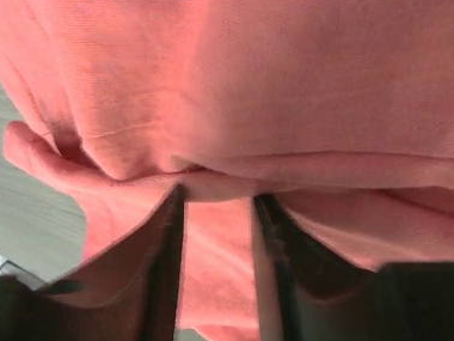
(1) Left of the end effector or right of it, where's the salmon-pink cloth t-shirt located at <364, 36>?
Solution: right
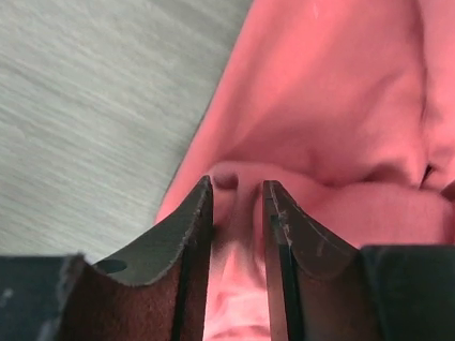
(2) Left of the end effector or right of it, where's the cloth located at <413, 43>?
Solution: right
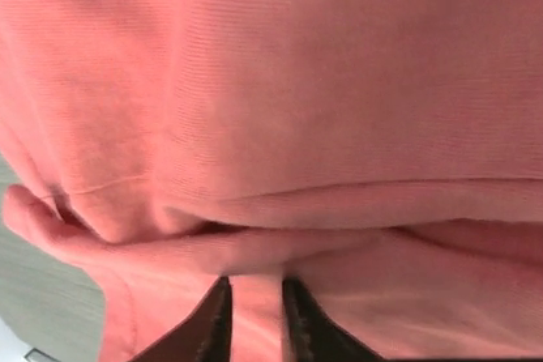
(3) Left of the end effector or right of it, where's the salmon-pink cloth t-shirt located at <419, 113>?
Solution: right
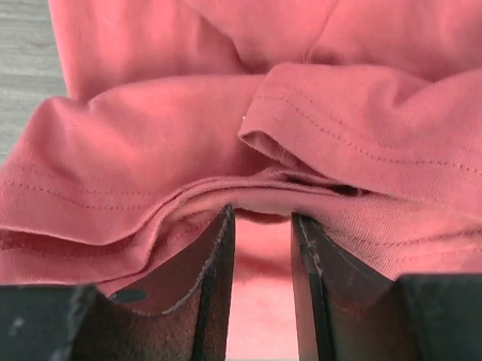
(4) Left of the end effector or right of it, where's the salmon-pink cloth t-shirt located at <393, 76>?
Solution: right
